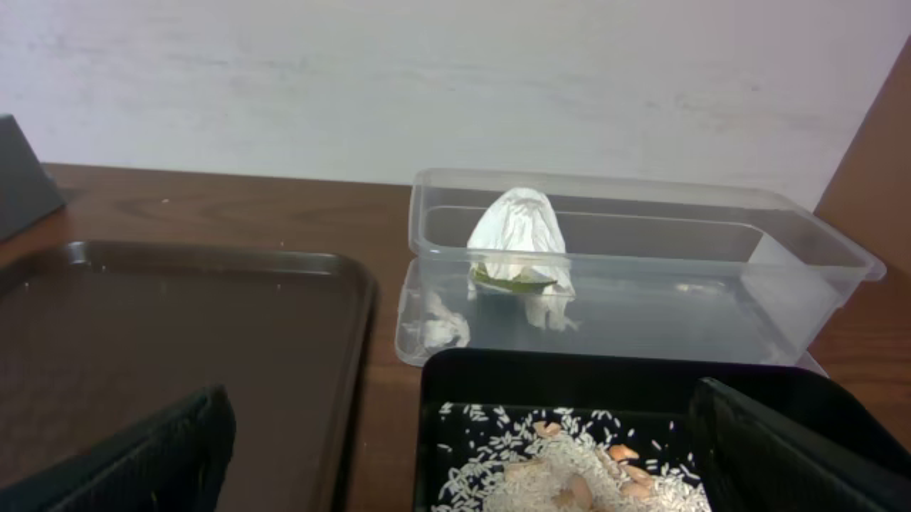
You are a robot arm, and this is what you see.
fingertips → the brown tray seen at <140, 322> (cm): 34.3
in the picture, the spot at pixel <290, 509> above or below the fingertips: below
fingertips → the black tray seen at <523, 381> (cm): 22.1
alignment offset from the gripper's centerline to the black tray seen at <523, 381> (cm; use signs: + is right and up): (4.6, -13.2)
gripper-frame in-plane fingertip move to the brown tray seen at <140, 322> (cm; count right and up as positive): (-23.6, -11.9)
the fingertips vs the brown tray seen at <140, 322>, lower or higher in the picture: lower
